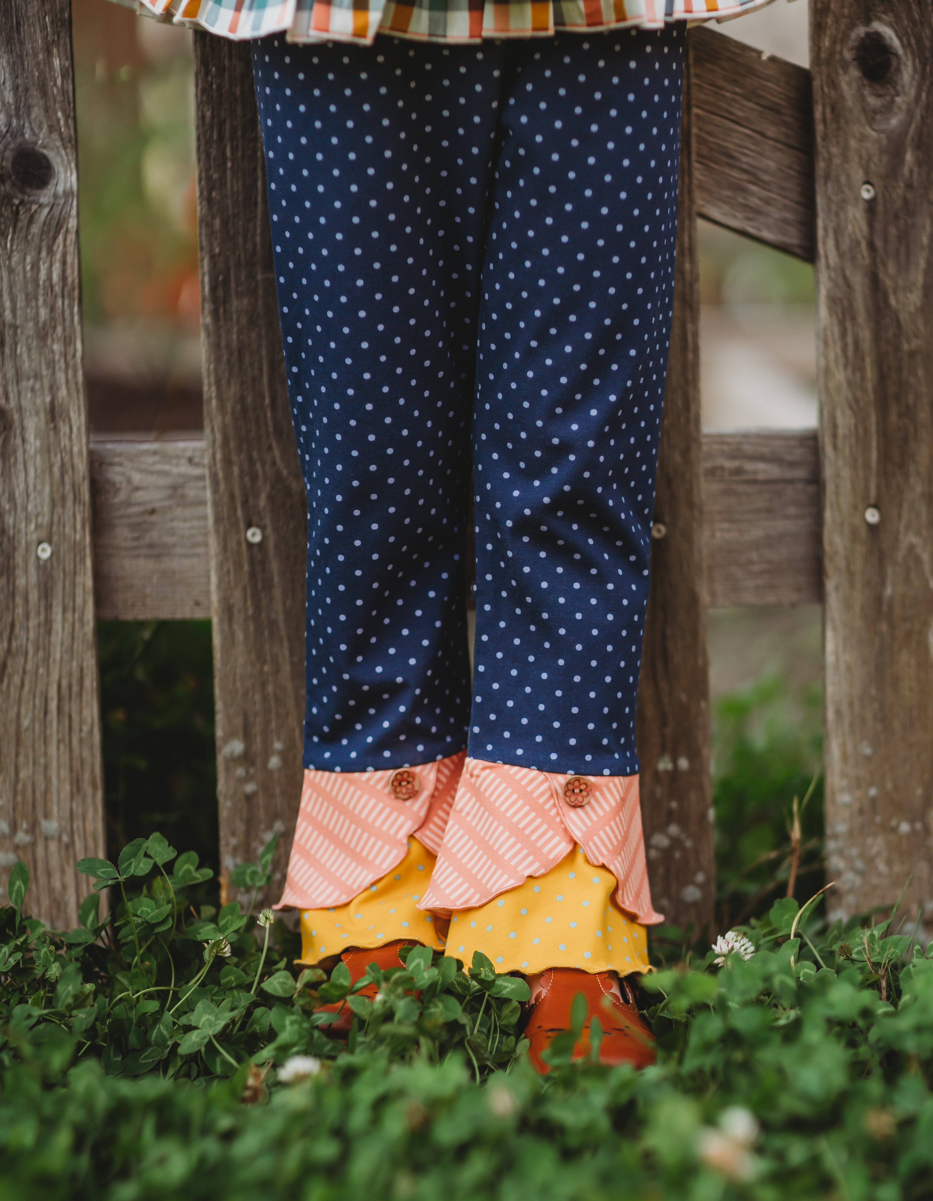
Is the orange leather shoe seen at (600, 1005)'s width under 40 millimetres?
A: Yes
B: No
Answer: B
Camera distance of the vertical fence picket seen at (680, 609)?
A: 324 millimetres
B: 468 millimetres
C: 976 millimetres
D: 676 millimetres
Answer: C
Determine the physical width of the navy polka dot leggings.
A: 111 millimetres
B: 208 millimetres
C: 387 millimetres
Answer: B
